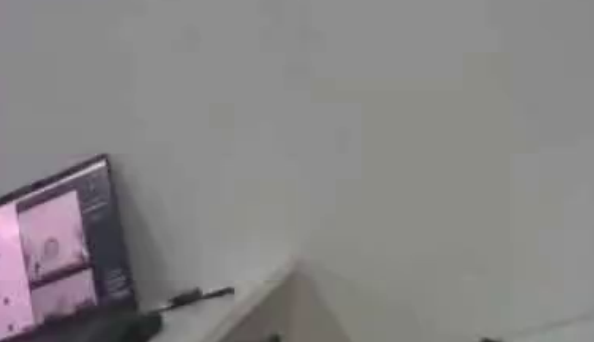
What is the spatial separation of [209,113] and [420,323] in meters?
0.44

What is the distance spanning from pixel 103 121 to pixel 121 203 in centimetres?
13.2

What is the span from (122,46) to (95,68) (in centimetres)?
6.0

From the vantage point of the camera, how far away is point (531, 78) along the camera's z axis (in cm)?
63.9

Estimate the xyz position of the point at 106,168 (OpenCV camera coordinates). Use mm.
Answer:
(-293, -1, 858)

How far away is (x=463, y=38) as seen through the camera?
66.5 centimetres

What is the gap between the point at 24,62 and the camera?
90.9 cm

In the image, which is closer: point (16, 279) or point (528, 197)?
point (528, 197)

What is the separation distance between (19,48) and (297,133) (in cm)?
48.6

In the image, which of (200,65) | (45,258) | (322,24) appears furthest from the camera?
(45,258)

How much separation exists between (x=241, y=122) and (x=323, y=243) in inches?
8.40

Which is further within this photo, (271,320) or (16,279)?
(16,279)

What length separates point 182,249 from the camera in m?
0.85

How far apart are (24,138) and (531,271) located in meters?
0.83

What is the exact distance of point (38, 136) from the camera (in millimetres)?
918

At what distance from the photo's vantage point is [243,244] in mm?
809

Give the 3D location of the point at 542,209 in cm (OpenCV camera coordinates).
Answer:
(32.2, 5.0, 65.0)

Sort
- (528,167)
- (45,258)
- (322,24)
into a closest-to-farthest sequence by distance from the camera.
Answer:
1. (528,167)
2. (322,24)
3. (45,258)

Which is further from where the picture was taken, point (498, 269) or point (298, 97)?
point (298, 97)

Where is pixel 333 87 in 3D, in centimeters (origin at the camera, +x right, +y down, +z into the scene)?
(5.3, -11.4, 73.3)

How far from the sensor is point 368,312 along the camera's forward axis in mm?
752

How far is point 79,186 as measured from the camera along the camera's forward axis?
0.87 m

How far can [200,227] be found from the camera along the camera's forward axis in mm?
832
